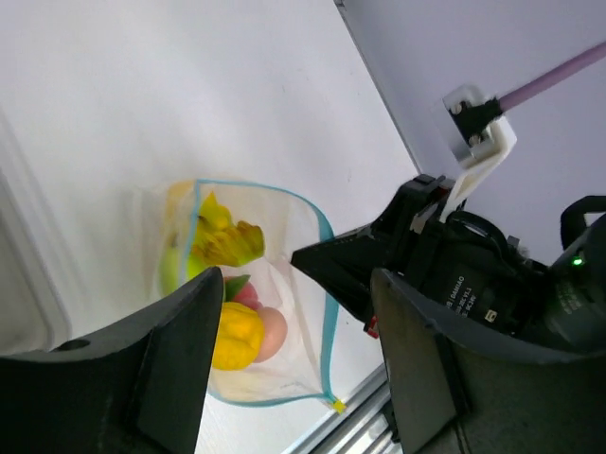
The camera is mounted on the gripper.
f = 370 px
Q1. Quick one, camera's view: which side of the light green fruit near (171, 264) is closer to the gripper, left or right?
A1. right

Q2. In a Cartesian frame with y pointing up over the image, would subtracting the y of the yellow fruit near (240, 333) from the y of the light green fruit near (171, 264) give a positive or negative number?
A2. positive

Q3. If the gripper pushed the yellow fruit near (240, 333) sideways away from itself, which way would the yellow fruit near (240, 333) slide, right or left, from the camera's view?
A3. left

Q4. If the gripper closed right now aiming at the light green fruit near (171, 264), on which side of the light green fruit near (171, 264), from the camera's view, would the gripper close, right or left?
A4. right

